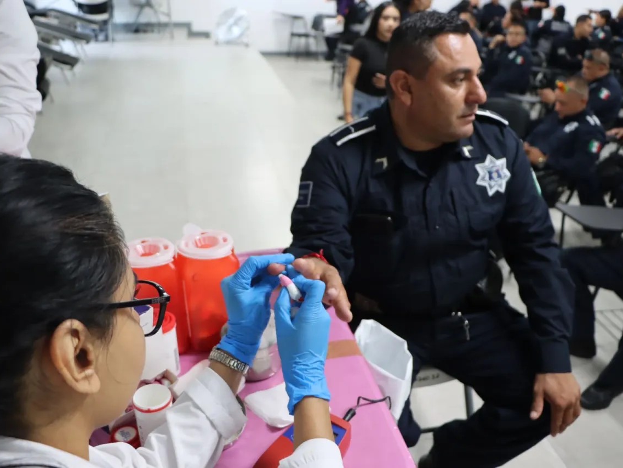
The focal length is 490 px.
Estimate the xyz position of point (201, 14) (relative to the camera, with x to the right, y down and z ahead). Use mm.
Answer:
(-2254, -4501, 10066)

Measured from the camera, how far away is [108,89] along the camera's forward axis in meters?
5.86

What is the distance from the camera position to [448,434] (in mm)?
1592

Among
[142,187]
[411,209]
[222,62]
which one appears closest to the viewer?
[411,209]

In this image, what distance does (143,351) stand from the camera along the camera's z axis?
69cm

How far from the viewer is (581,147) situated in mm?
3421

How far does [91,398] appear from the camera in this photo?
618 mm

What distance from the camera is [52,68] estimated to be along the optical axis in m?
6.64

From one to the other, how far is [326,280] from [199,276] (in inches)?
11.9

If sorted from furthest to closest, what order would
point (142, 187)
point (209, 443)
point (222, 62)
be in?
point (222, 62) → point (142, 187) → point (209, 443)

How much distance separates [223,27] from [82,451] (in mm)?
10140

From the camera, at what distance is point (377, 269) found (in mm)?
1491

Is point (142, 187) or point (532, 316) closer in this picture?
point (532, 316)

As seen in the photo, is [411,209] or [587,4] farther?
[587,4]

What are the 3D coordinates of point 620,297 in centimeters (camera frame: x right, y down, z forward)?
(135, 27, 218)

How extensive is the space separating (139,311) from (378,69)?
10.6 feet

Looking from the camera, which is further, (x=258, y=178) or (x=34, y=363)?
(x=258, y=178)

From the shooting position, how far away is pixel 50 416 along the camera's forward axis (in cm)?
58

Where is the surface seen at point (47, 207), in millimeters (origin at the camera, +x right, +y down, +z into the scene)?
(-285, -29, 525)

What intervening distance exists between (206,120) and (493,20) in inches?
258

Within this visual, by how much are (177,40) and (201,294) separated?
953 centimetres

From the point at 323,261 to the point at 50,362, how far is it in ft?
2.58

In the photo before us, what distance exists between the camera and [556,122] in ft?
11.8
